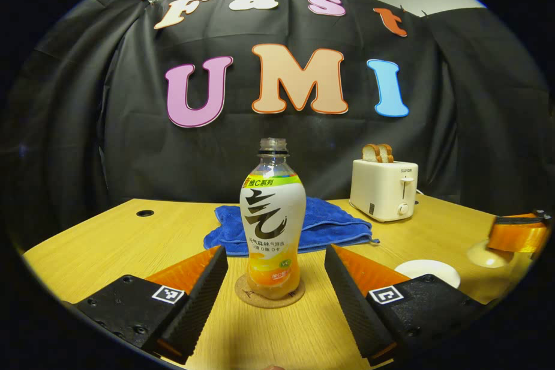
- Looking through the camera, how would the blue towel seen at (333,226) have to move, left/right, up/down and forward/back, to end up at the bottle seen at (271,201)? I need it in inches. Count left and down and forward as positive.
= 4.2, -3.8, -7.4
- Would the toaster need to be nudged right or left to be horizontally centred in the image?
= left
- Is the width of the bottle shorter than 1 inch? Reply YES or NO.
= NO
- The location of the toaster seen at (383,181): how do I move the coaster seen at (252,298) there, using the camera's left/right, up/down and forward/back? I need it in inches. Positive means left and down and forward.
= -10.5, -5.1, 8.6
